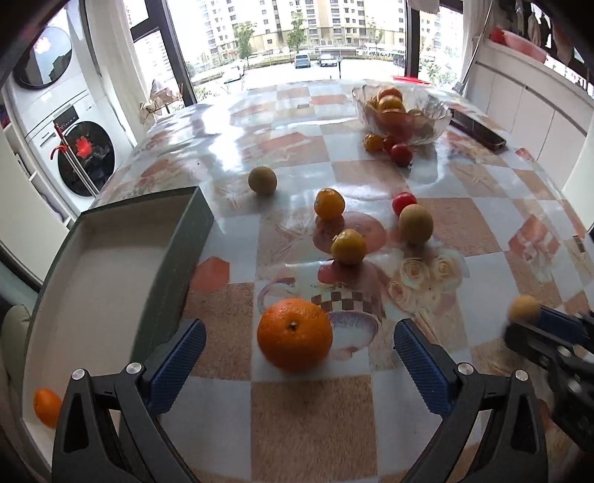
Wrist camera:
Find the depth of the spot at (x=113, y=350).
122 millimetres
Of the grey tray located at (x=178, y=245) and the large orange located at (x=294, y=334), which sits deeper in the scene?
the grey tray
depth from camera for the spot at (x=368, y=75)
2063 millimetres
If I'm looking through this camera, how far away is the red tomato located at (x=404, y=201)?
154 millimetres
